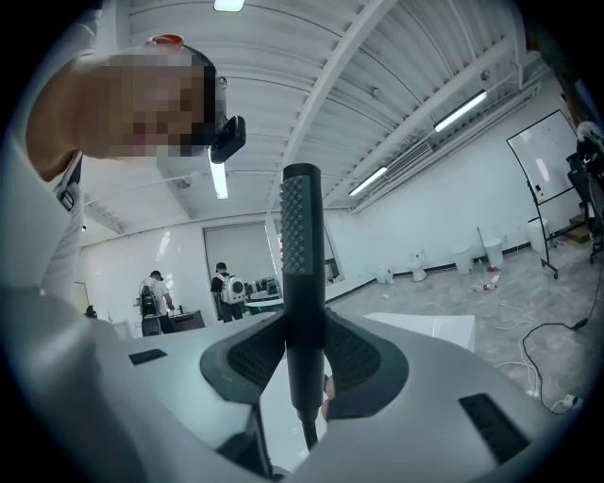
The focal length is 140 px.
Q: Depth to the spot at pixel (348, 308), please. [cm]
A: Close to 284 centimetres.
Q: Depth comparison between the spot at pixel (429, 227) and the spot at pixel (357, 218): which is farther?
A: Looks like the spot at pixel (357, 218).
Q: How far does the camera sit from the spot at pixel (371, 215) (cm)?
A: 438 centimetres.
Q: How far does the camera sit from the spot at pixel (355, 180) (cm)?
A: It's about 298 centimetres away.
